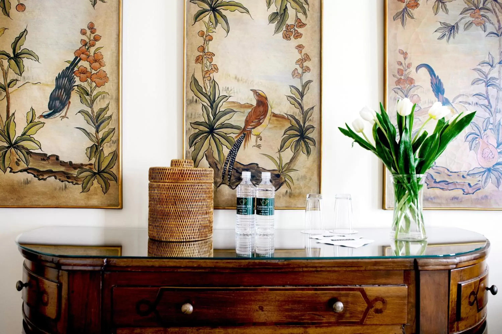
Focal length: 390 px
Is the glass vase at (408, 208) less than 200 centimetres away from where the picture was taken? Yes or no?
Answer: yes
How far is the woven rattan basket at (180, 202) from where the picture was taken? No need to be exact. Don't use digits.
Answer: one hundred twenty-three centimetres
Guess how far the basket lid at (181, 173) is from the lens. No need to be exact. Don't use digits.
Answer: one hundred twenty-four centimetres
